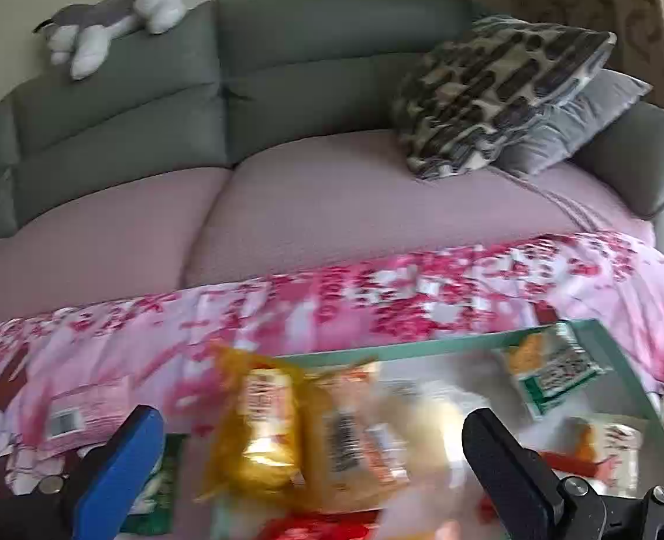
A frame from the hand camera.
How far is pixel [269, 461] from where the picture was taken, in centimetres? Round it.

17 centimetres

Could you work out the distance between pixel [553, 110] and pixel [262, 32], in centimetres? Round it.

78 centimetres

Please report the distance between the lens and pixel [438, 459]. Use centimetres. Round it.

15 centimetres

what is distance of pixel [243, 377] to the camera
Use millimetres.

206 millimetres

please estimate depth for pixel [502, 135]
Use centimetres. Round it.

49 centimetres

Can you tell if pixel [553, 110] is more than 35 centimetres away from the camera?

yes

